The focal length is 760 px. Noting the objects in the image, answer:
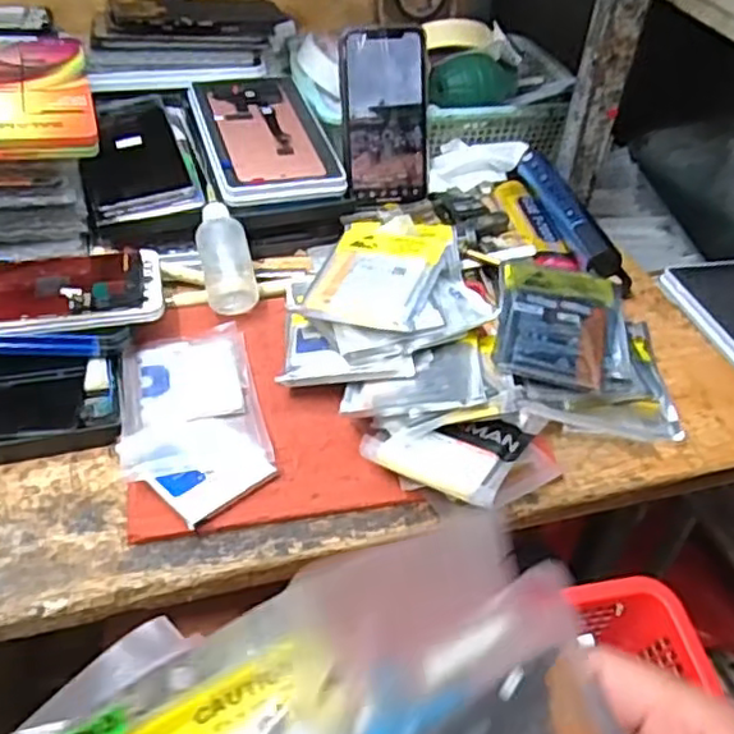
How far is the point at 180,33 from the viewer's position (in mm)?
667

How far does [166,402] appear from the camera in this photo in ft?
1.551

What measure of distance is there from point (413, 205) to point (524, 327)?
0.199 meters

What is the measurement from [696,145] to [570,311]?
51.7cm

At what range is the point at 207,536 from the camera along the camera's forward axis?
420mm

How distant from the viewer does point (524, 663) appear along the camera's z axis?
0.260 metres

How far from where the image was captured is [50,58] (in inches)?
23.26

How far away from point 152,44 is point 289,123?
0.466 feet

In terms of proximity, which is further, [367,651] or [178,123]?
[178,123]

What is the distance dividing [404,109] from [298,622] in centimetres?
50.0

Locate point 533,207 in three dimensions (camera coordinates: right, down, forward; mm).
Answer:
(142, -135, 648)

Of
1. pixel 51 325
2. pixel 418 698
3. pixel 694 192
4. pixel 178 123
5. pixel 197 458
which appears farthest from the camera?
pixel 694 192

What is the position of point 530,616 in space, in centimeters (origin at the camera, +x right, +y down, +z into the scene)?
(5.6, 8.7, 26.4)

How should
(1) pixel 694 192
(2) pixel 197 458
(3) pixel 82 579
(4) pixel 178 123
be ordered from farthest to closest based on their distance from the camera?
(1) pixel 694 192 > (4) pixel 178 123 > (2) pixel 197 458 > (3) pixel 82 579

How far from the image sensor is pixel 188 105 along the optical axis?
2.182ft

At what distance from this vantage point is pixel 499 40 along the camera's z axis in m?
0.703

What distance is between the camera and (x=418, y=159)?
662mm

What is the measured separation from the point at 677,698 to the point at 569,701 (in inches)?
1.40

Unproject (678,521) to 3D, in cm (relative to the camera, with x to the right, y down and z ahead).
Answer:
(31.0, 15.3, 75.9)

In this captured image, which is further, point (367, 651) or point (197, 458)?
point (197, 458)

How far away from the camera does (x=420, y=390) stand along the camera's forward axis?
1.520 feet

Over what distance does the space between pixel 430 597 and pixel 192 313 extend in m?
0.348

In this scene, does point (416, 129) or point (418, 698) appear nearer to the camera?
point (418, 698)
